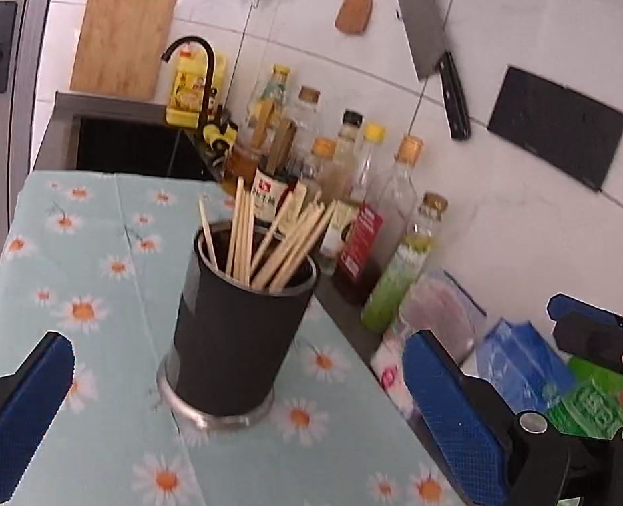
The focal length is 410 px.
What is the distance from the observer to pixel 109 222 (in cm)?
58.3

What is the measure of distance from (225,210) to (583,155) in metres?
0.599

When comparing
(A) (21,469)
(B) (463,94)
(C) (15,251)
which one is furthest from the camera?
(B) (463,94)

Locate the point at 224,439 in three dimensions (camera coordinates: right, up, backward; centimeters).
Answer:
(-7.5, -17.5, -35.0)

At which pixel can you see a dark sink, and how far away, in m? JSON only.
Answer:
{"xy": [133, 149], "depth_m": 1.088}

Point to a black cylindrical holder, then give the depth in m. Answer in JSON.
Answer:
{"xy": [236, 329], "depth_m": 0.305}

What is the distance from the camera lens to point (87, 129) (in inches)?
38.61

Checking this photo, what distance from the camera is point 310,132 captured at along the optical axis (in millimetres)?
685

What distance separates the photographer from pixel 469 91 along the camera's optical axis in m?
0.498

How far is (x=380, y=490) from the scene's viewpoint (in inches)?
13.89

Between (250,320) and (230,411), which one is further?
(230,411)

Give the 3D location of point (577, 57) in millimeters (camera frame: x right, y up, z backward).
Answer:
(314, 207, -359)

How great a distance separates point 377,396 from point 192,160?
0.800m

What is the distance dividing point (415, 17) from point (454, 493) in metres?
0.637

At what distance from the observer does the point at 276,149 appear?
0.677m

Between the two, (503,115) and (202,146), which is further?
(202,146)

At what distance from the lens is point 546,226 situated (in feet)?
1.374

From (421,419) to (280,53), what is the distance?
2.830 ft

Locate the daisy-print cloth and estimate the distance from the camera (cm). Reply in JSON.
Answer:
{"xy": [119, 442], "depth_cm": 30.2}

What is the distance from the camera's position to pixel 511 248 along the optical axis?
1.511 ft
